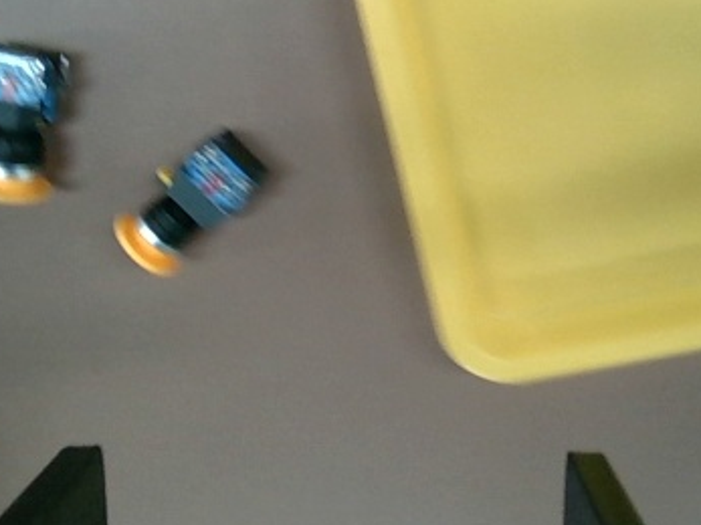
What's the depth to the point at (368, 412) (inches)? Round it. Digits only.
19
Does the point at (437, 384) sit beyond the 30 inches mark from the camera?
No.
depth of the point at (160, 457)
I need it in inches. Round it. Digits only.
20
Camera-to-point at (79, 352) range (inches)? Round it. Digits only.
19
How much distance separates the camera from the point at (508, 511) (inches)? Round it. Digits only.
20
